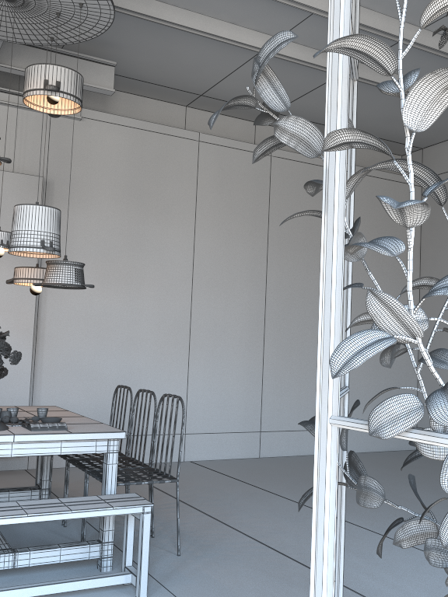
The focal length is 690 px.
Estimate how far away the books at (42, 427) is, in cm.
400.3
